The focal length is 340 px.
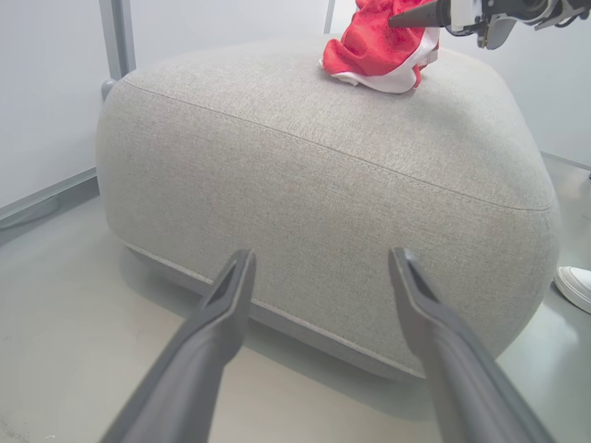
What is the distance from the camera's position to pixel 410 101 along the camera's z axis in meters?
0.359

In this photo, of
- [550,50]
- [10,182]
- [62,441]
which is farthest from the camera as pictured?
[550,50]

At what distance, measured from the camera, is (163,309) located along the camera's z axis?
52.9 cm

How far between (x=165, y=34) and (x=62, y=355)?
0.649 meters

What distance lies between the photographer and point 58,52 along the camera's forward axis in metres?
0.553

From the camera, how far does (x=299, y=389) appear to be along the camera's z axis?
17.72 inches

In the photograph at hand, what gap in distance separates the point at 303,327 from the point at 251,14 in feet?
3.089

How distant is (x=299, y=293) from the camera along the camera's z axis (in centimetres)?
37.2

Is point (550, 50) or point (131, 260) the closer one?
point (131, 260)

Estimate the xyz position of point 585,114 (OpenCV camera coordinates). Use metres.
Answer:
(0.996, -0.368, 1.025)

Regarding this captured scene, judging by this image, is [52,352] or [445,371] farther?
[52,352]

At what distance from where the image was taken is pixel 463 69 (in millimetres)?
559

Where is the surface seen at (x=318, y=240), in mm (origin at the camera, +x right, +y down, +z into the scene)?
(23, 19, 326)

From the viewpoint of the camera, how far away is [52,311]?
509 millimetres

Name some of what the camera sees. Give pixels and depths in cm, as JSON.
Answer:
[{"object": "seat", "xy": [327, 172], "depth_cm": 30.4}]

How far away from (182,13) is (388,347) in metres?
0.802

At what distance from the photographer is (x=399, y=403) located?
445 mm

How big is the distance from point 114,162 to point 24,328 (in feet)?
0.909
